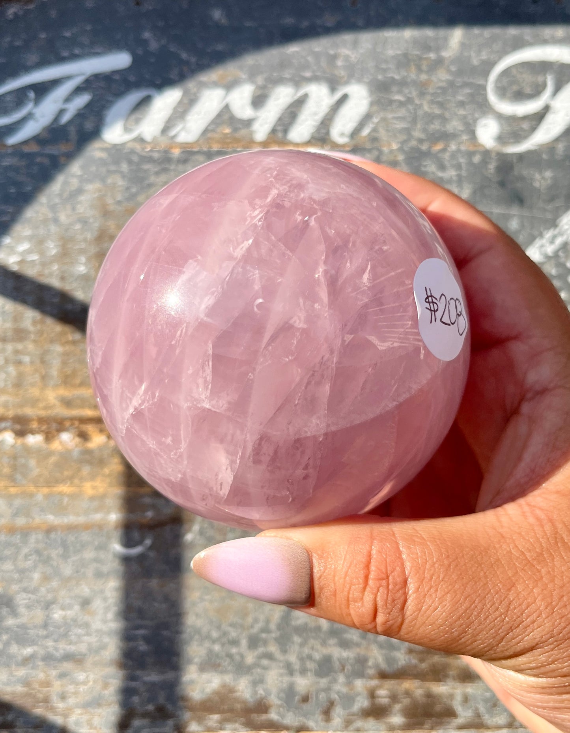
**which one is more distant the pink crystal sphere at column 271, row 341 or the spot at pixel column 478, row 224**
spot at pixel column 478, row 224

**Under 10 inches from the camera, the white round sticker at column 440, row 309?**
Yes.

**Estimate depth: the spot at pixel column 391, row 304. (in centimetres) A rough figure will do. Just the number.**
15

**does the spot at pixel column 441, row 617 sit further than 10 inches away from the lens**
No.

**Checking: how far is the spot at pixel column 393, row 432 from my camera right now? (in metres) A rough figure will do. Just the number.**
0.16

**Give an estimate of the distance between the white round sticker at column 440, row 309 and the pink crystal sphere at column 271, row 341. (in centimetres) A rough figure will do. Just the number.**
4

